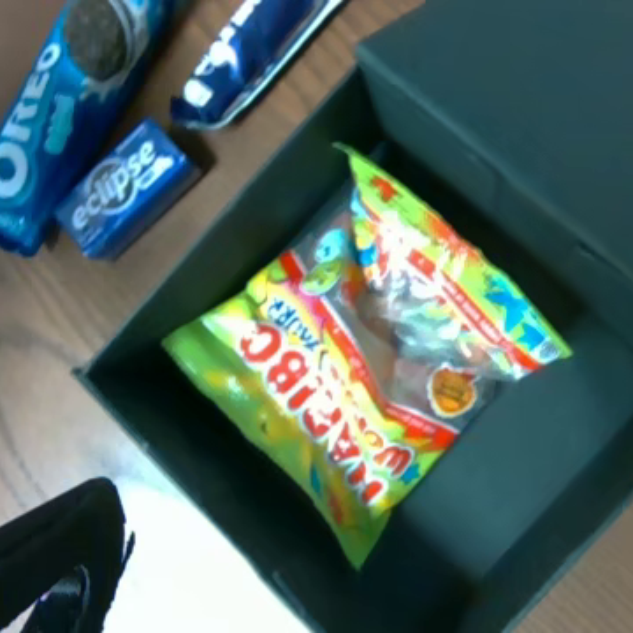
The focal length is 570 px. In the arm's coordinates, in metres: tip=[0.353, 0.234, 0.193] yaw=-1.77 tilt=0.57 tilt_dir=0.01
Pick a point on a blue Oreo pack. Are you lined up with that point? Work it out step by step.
Blue Oreo pack: pixel (90, 67)
Going straight down, the gripper lands at: (445, 436)
Offset right in the picture ≈ -0.188 m
Offset up in the picture ≈ 0.193 m
Picture right, in the arm's axes = (cos(yaw), sin(yaw)) = (cos(-1.77), sin(-1.77)) = (-0.198, -0.980)
Picture up, in the arm's axes = (-sin(yaw), cos(yaw)) = (0.980, -0.198)
Move = offset right × picture right + offset up × picture up = -0.188 × (-0.198, -0.980) + 0.193 × (0.980, -0.198) = (0.226, 0.146) m
Target = tip + move = (0.353, 0.234) + (0.226, 0.146) = (0.579, 0.380) m
Distance to move = √(0.226² + 0.146²) = 0.269 m
Lined up (within 0.02 m)? 0.269 ≥ 0.02, so no
